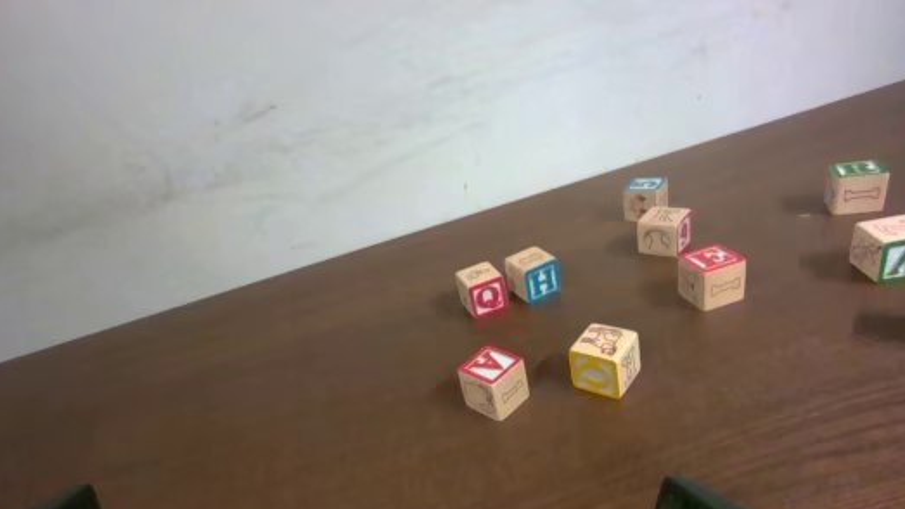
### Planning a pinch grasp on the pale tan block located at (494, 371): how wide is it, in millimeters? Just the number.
43

